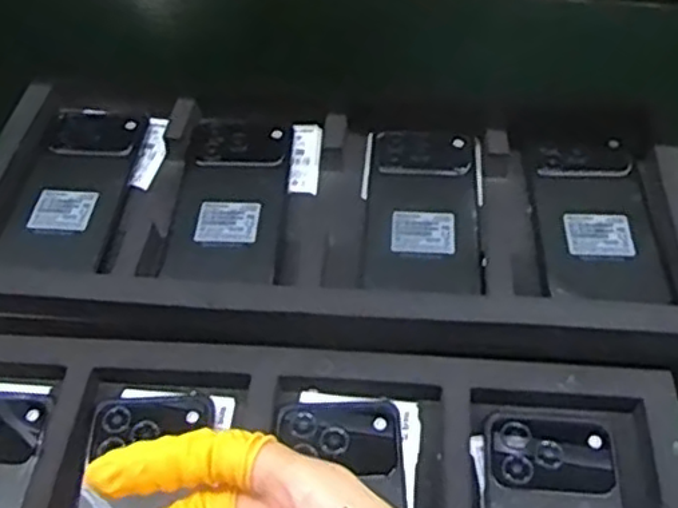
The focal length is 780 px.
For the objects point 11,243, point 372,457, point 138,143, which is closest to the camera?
point 372,457

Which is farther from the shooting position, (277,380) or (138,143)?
(138,143)

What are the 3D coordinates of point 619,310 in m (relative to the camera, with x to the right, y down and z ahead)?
(0.165, 0.033, 0.458)

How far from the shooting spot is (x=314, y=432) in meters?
0.460

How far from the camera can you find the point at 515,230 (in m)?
0.511

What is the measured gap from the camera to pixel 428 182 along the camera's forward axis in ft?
1.779

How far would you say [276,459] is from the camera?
0.246 meters

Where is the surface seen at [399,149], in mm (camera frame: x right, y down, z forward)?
(44, -76, 566)

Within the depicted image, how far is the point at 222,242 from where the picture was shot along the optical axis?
1.666 ft

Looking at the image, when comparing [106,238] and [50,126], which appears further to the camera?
[50,126]

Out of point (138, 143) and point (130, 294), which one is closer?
point (130, 294)

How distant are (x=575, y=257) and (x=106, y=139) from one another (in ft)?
1.135

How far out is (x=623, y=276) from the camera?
481 millimetres

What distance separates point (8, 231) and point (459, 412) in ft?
1.039

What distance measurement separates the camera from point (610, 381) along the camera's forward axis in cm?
46.6

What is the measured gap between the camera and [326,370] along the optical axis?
0.476 m

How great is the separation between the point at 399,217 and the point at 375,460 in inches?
6.31

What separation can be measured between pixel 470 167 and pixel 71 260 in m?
0.279

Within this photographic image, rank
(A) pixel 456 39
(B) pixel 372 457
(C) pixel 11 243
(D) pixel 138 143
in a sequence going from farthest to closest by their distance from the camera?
(A) pixel 456 39
(D) pixel 138 143
(C) pixel 11 243
(B) pixel 372 457

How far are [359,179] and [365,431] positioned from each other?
7.30 inches

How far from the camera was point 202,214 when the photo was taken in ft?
1.719

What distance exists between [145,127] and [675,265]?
15.15 inches

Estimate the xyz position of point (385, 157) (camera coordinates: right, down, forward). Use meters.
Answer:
(0.034, -0.070, 0.561)
